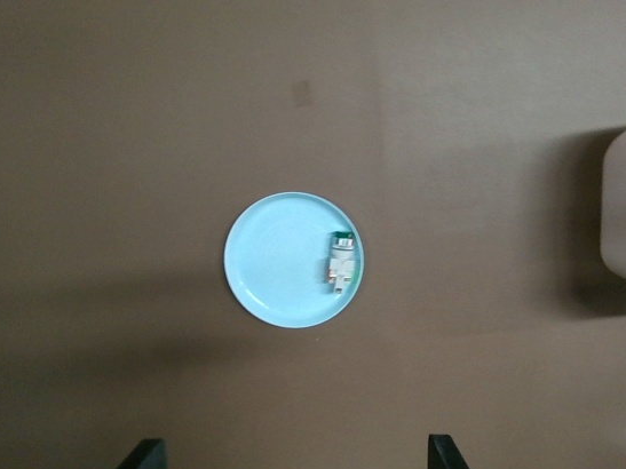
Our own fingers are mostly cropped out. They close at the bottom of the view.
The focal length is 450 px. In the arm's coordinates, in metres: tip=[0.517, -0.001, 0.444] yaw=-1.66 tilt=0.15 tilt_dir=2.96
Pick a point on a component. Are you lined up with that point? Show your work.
Component: at (341, 261)
Going straight down, the gripper lands at: (324, 245)
Offset right in the image ≈ 0.023 m
Offset up in the image ≈ -0.017 m
Image right, in the arm's axes = (cos(yaw), sin(yaw)) = (cos(-1.66), sin(-1.66)) = (-0.089, -0.996)
Image up, in the arm's axes = (-sin(yaw), cos(yaw)) = (0.996, -0.089)
Move = offset right * image right + offset up * image up = 0.023 * (-0.089, -0.996) + (-0.017) * (0.996, -0.089) = (-0.019, -0.021) m
New position = tip + move = (0.517, -0.001) + (-0.019, -0.021) = (0.498, -0.022) m
Length of the move = sqrt((-0.019)^2 + (-0.021)^2) = 0.028 m
Lined up (within 0.02 m)? 0.028 >= 0.02, so no
